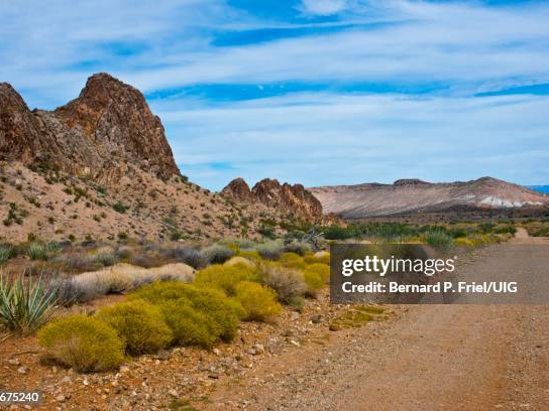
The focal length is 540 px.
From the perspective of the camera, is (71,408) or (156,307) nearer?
(71,408)

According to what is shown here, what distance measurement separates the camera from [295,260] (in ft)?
68.5

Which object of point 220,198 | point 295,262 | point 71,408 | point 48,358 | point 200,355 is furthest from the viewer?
point 220,198

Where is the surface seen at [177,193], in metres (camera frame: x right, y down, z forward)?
(-9.38, -1.11, 51.56)

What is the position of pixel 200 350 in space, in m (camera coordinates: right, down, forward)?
(-1.32, 2.57, 9.50)

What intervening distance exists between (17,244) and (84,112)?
2660 centimetres

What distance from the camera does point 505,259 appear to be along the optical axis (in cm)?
2734

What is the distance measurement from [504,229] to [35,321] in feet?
192

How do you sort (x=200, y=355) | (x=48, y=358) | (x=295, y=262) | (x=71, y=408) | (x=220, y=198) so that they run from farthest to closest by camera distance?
(x=220, y=198) → (x=295, y=262) → (x=200, y=355) → (x=48, y=358) → (x=71, y=408)

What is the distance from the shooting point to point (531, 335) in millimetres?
10680

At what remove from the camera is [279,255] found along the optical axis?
24.3 m

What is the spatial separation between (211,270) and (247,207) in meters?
47.1

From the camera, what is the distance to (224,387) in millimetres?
7969

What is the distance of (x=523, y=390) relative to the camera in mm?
7297

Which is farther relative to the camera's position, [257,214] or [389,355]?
[257,214]

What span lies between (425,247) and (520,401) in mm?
20361

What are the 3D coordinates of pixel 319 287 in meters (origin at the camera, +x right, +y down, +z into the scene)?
(1.38, 2.53, 16.45)

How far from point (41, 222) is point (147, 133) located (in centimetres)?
2443

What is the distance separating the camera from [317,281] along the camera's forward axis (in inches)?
647

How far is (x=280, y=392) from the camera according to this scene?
7.71m

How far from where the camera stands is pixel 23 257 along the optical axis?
21.9 m

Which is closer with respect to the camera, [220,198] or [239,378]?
[239,378]

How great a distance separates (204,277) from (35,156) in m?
31.7
